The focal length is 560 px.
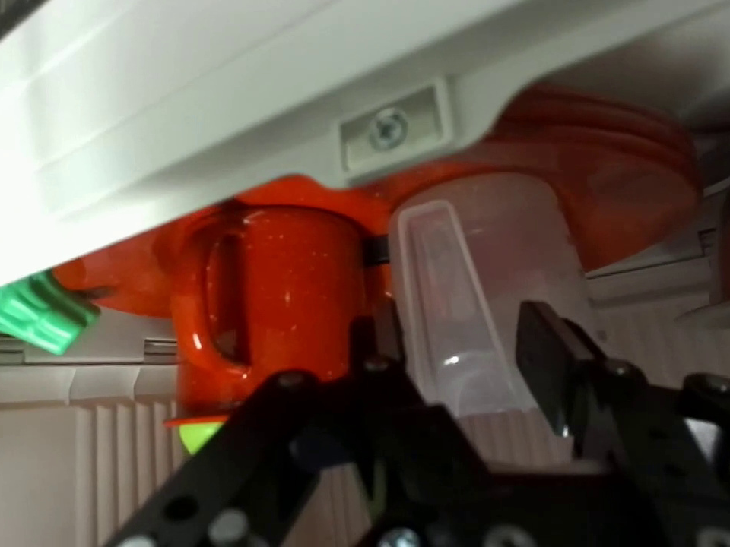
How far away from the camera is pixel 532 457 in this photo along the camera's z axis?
1.098 ft

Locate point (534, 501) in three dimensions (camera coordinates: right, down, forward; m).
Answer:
(0.027, 0.036, 0.090)

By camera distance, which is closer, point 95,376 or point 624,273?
point 95,376

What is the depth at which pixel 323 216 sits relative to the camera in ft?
0.720

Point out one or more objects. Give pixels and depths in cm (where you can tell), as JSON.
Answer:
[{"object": "handle", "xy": [451, 305]}, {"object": "red mug", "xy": [306, 292], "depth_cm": 20.7}, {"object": "jar", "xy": [485, 282]}]

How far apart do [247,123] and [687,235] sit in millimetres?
288

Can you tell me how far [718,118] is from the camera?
0.712 feet

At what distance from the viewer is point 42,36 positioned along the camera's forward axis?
0.457ft

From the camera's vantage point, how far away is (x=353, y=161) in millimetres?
93

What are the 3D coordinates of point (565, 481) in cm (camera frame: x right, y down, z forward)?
(3.4, 3.5, 9.6)

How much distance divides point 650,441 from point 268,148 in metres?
0.084

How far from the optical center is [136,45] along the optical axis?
0.380 feet

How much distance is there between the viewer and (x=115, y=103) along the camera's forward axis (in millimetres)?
118

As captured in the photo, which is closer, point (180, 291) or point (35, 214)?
point (35, 214)

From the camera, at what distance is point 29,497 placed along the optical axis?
24.4 centimetres

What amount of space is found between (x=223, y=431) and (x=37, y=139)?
0.089 m

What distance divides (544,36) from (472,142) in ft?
0.056

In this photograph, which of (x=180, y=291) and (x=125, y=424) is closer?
(x=180, y=291)
